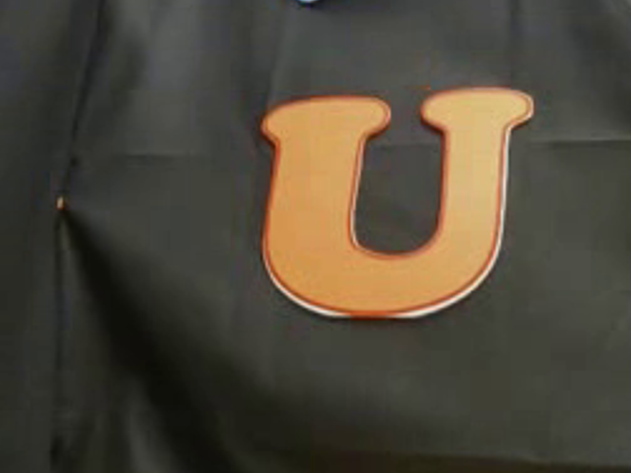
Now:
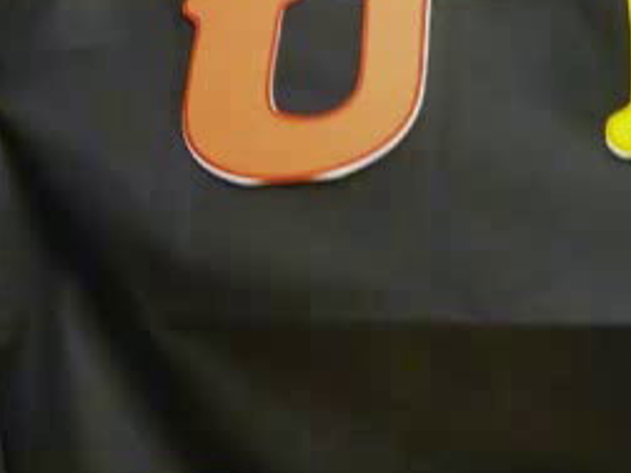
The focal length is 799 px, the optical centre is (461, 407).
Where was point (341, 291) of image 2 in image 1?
[417, 422]
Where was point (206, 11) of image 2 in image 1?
[286, 133]
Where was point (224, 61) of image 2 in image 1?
[305, 188]
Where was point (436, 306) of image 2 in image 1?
[507, 442]
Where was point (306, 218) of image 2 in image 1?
[386, 355]
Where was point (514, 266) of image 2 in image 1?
[580, 408]
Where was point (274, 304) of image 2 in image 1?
[350, 429]
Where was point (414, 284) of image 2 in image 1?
[486, 420]
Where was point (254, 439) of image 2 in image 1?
out of view
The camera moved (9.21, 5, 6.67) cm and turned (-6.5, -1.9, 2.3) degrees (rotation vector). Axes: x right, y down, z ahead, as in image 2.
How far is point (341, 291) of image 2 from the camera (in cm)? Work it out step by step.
Match in image 1: (417, 422)
Lens distortion: too large to triangulate
Depth ≈ 73.3 cm
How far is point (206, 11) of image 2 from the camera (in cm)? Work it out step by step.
Match in image 1: (286, 133)
Lens distortion: too large to triangulate
Depth ≈ 76.4 cm
